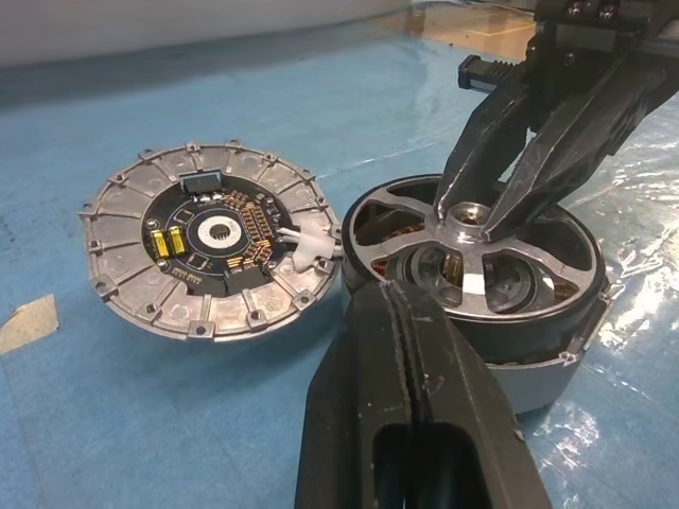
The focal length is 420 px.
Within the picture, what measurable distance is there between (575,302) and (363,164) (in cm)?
20.3

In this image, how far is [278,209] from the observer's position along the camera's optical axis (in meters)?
0.169

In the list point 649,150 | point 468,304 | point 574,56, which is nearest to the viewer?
point 468,304

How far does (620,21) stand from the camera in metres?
0.128

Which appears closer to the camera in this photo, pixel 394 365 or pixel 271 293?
pixel 394 365

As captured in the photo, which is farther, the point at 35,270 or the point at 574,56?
the point at 35,270

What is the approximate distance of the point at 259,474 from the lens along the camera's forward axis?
5.05 inches

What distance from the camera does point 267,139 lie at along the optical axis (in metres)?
0.334

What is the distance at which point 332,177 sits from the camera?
0.283 metres

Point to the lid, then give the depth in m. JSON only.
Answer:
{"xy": [213, 239], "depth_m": 0.155}

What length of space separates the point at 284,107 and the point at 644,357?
341 mm

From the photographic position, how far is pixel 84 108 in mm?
387

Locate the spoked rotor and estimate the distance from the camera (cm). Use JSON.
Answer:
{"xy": [472, 260], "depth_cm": 12.9}

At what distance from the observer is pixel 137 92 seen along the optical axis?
16.72 inches

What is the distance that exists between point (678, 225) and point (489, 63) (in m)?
0.166

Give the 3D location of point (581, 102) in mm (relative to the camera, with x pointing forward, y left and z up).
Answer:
(129, -75, 48)

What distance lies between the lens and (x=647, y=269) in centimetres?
20.9

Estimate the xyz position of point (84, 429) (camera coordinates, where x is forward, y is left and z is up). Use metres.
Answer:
(0.140, 0.088, -0.060)

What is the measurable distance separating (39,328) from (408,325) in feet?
0.569
